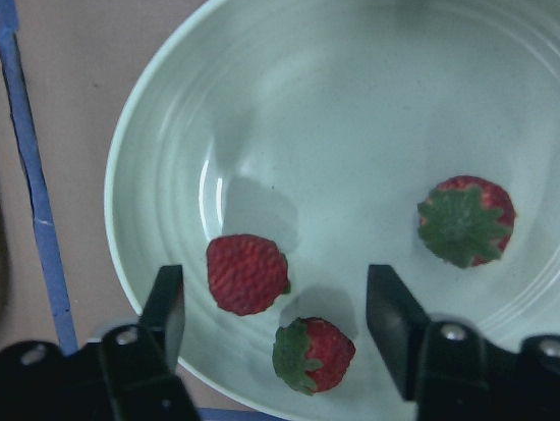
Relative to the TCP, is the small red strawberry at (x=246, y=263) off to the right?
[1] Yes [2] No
[2]
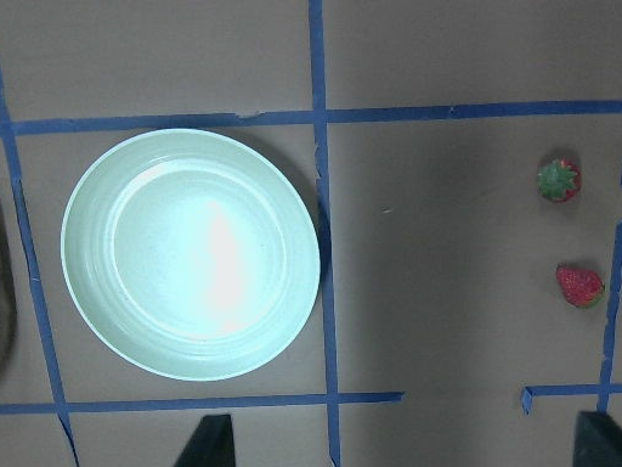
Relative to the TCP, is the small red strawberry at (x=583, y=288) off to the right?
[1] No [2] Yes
[2]
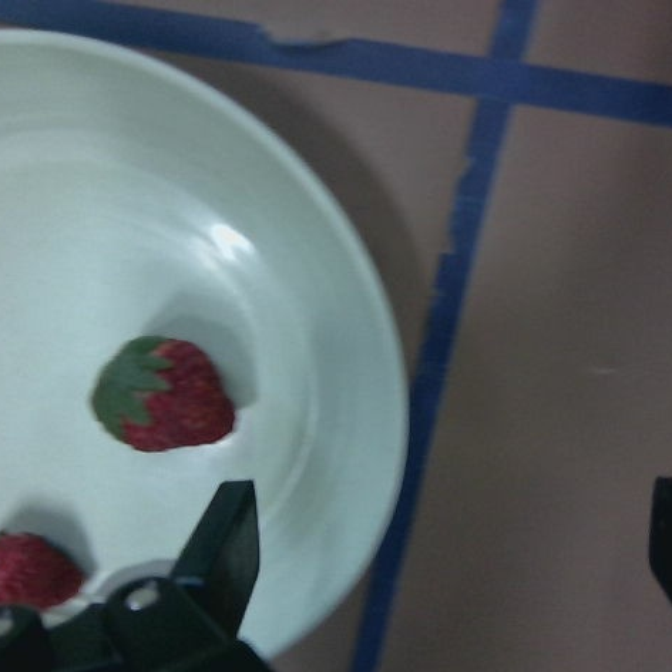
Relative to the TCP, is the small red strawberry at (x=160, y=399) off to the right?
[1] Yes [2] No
[2]
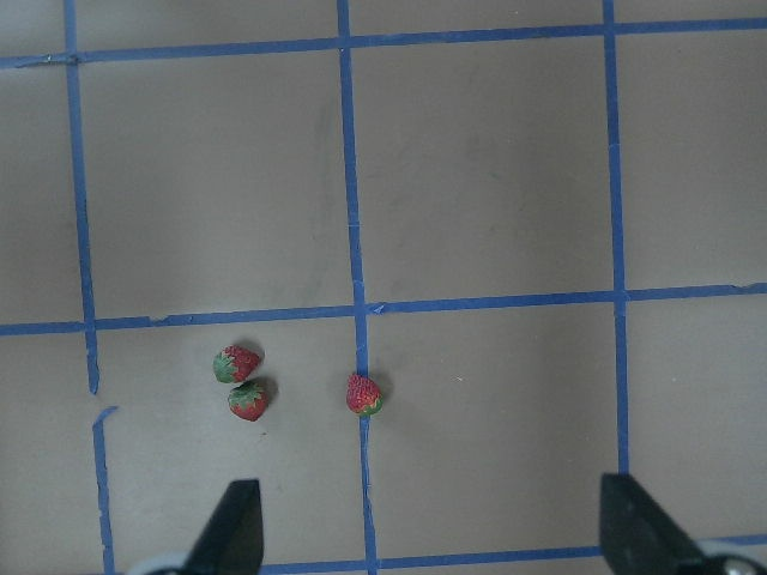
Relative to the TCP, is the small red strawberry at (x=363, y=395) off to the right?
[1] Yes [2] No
[2]
